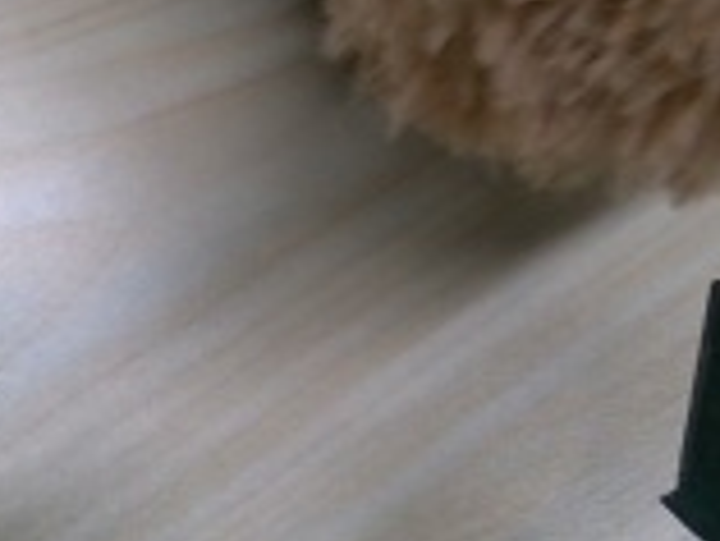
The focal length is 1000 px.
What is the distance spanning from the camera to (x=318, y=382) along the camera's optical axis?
12.9cm

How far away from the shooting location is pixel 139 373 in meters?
0.123

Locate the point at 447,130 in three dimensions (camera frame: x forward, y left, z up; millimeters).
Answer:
(94, -8, 13)

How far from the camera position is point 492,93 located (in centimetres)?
8.7

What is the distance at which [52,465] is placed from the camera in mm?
115

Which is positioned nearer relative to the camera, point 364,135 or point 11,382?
point 11,382

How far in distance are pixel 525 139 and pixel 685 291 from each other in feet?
0.223

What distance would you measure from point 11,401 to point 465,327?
0.198 feet

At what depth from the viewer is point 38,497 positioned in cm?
11.3

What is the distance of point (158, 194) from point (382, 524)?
2.08 inches

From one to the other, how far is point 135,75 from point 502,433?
0.072 m

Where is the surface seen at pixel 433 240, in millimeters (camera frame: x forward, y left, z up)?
(142, -10, 4)

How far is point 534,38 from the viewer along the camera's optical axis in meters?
0.084

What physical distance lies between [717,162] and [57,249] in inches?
3.12

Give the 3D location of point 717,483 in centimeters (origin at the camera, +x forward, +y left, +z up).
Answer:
(9.0, -3.0, -1.8)

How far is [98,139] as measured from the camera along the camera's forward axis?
0.448ft

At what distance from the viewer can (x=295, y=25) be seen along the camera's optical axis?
154mm

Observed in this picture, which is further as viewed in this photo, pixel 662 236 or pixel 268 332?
pixel 662 236

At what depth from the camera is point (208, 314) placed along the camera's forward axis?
0.423 feet

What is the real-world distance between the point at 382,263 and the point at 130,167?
37 mm
